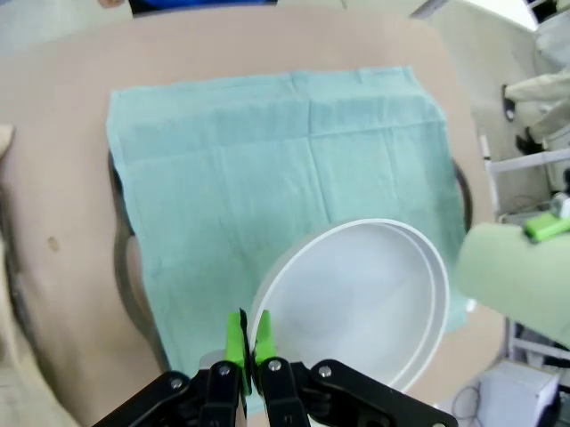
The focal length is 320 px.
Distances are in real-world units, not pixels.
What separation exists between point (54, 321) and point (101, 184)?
0.150m

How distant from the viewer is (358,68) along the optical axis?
377mm

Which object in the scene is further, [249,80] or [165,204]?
[249,80]

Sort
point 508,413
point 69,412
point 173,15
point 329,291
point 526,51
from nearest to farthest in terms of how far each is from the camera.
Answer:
1. point 329,291
2. point 69,412
3. point 173,15
4. point 508,413
5. point 526,51

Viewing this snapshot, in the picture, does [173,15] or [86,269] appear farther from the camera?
[173,15]

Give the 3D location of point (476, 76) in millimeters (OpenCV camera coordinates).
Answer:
(1295, -940, 1676)

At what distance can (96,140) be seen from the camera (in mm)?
285

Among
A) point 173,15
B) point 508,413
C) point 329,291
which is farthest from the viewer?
point 508,413

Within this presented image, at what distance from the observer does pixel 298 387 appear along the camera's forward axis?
0.320 ft

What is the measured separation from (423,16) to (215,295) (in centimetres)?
91.1

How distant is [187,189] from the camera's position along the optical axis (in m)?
0.301

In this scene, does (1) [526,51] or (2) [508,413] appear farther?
(1) [526,51]

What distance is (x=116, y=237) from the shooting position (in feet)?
0.861

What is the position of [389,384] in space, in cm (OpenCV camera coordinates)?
(6.4, 9.5, 16.2)

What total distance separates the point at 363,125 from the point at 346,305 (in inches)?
9.89

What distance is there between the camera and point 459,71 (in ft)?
5.313

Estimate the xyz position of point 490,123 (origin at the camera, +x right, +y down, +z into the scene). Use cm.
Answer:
(134.5, -61.6, 167.5)

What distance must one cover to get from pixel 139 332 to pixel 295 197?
0.211 meters

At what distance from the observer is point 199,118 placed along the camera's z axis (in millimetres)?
292

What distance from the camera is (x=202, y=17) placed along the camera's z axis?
0.322 metres

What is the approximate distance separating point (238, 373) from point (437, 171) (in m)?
0.382

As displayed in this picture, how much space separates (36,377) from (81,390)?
53 millimetres

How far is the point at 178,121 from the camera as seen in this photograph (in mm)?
286
